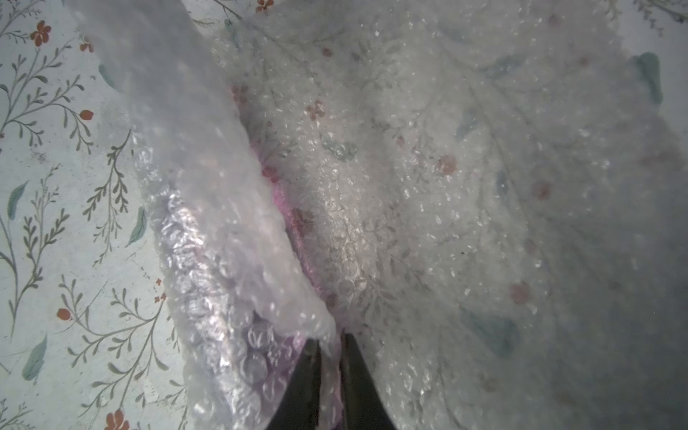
the bubble wrap at pixel (428, 167) depth from viewpoint (cm)	14.6
range to point (125, 245) (cm)	16.4
estimated depth of point (361, 104) (cm)	15.5
depth of point (201, 235) (cm)	11.7
